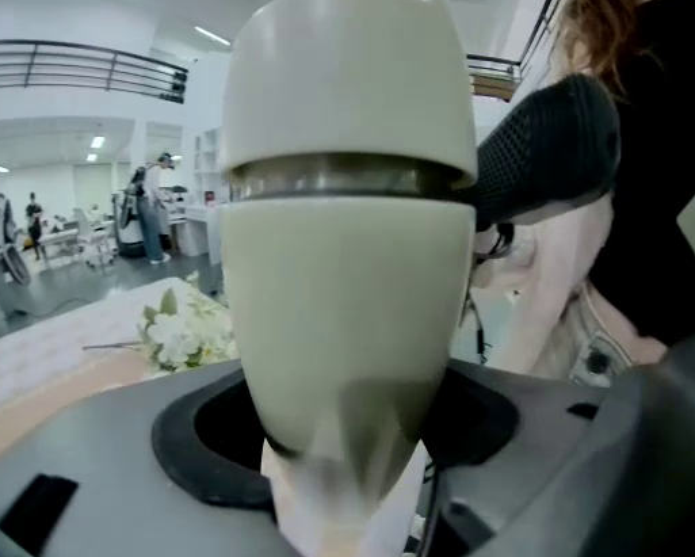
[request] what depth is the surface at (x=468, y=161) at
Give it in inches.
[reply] 4.0 in.
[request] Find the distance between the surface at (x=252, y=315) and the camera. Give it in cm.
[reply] Estimated at 10.6 cm.
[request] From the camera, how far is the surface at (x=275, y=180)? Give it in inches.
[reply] The depth is 3.9 in.
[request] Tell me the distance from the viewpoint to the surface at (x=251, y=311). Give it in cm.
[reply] I'd estimate 10.5 cm.
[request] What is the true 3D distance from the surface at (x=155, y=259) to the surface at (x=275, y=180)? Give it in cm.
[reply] Approximately 355.9 cm.
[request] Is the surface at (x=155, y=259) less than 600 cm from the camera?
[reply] Yes.
